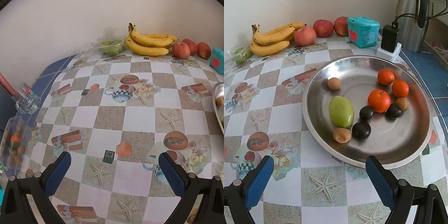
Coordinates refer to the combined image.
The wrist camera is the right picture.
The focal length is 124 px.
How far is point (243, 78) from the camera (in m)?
0.323
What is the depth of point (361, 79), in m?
0.243
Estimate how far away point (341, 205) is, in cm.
14.5
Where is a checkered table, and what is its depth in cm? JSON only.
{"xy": [323, 210], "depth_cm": 14.5}
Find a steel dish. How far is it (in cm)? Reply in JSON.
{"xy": [360, 65], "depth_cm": 24.4}
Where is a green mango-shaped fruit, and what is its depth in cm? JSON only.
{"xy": [341, 112], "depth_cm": 17.6}
